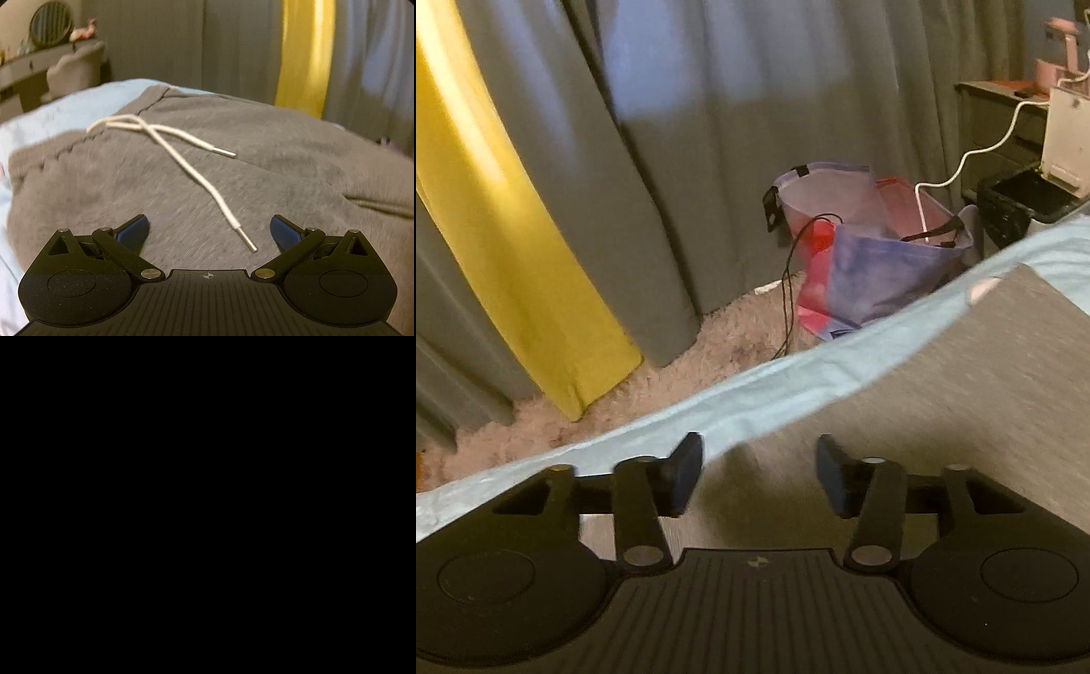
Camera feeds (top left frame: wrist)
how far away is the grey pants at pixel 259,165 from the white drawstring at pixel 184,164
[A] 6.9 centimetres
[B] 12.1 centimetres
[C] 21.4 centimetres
A
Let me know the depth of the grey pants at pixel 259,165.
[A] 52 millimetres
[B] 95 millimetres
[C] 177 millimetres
C
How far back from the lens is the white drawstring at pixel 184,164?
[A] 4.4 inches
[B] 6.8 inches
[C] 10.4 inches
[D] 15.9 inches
B
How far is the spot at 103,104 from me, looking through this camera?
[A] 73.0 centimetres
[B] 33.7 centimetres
B
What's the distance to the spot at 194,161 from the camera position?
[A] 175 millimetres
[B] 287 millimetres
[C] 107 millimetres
A
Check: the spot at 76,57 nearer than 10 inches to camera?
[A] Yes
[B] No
B
